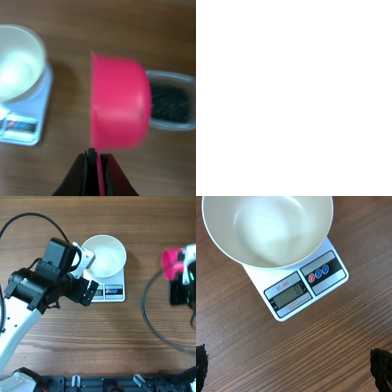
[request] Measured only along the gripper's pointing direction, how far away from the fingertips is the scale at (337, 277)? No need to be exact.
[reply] 224 millimetres
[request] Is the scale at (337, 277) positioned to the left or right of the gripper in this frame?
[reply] right
